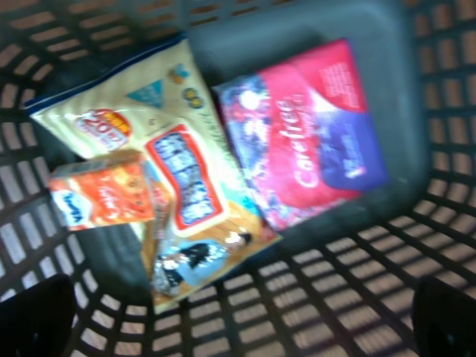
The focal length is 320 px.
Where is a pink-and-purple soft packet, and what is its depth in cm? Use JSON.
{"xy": [302, 139], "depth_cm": 26.4}
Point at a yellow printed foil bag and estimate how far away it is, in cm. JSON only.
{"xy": [142, 110], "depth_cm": 25.0}
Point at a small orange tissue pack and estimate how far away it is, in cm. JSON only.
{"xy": [100, 192], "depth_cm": 25.9}
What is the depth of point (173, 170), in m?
0.273
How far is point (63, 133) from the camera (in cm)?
25.4
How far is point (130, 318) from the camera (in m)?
0.286
